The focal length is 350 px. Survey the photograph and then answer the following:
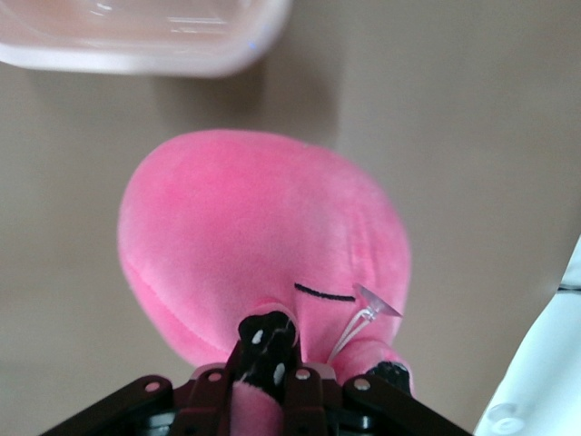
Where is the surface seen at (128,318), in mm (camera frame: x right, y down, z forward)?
(-256, 154, 543)

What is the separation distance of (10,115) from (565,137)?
2.116ft

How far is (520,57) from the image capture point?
376mm

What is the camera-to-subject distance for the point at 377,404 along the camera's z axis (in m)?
0.100

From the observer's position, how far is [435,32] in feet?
1.188

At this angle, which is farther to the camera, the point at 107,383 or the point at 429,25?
the point at 107,383

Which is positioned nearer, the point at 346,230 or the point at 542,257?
the point at 346,230

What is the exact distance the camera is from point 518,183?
1.477 ft

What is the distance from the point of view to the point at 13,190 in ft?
1.419

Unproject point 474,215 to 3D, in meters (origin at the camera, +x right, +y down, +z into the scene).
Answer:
(0.245, -0.005, 0.472)

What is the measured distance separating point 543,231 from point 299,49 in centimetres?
41.2

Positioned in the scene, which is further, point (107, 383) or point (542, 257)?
point (107, 383)

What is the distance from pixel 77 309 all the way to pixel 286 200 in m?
0.473

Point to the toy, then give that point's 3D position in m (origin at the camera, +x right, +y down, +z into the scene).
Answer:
(253, 235), at (-0.023, 0.010, 0.208)

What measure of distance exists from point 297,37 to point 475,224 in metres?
0.335

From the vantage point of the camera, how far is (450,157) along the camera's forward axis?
43.1 centimetres

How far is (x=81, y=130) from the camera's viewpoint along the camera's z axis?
399 millimetres

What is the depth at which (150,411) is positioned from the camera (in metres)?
0.103
